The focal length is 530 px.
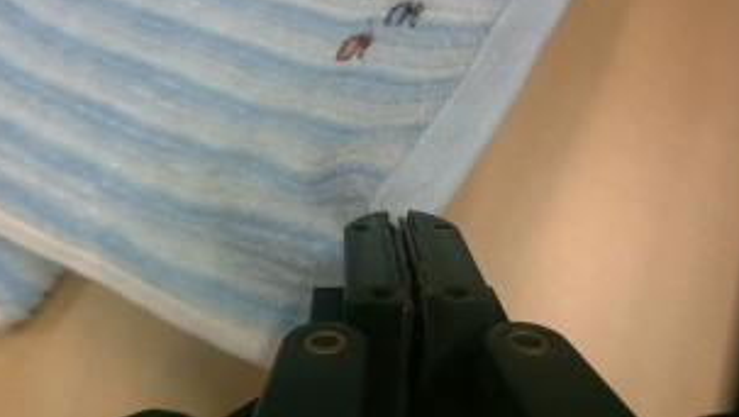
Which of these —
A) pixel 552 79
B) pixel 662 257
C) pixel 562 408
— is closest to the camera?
pixel 562 408

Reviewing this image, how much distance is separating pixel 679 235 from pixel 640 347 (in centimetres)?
4.0

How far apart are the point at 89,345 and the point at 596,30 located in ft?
0.683

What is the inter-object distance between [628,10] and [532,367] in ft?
0.600

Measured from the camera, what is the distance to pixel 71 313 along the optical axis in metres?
0.166

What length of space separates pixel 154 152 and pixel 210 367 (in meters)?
0.068

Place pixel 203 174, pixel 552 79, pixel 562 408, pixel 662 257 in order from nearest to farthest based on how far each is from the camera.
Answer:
pixel 562 408
pixel 203 174
pixel 662 257
pixel 552 79

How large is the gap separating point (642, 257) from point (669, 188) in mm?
27

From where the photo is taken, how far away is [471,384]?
79mm

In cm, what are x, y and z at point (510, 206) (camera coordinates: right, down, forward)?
(4.6, -0.1, 17.7)

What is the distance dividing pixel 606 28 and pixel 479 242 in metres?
0.098

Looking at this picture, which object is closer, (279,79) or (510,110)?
(279,79)

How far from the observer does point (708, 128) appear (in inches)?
7.38

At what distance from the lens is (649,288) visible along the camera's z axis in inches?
6.57

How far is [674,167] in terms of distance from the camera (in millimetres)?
182

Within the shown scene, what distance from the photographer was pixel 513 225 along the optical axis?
175 millimetres

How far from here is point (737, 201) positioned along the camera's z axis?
178 mm

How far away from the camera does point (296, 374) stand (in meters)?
0.065

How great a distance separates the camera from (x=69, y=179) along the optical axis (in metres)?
0.156

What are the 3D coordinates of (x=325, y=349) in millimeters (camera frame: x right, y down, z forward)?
(-6, 19, 70)

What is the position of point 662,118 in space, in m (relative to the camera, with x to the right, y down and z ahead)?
(0.101, -0.031, 0.189)

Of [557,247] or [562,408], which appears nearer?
[562,408]

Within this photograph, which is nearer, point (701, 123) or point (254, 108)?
point (254, 108)
